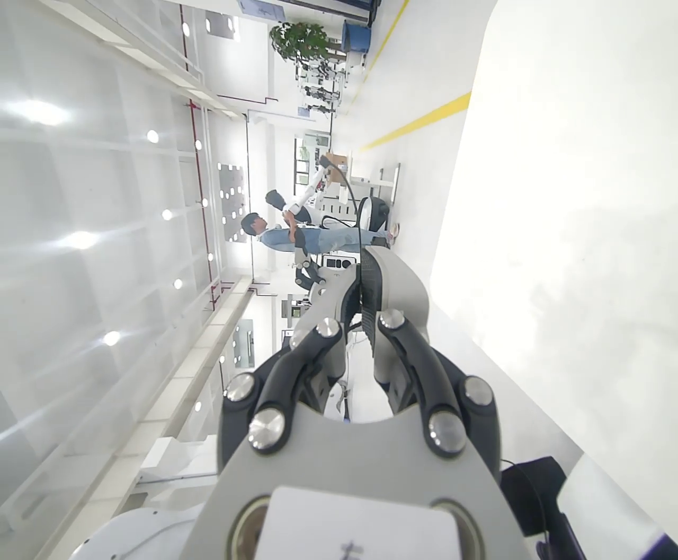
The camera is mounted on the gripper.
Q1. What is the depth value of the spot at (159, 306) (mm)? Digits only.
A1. 4798

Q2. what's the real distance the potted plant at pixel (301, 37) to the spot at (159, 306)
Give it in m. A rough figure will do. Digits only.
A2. 5.80

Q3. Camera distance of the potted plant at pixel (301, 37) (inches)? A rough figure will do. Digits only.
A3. 167

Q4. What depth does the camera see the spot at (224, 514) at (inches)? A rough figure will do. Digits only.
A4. 2

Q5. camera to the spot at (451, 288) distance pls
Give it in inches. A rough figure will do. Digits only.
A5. 20

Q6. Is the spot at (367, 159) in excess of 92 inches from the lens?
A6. yes

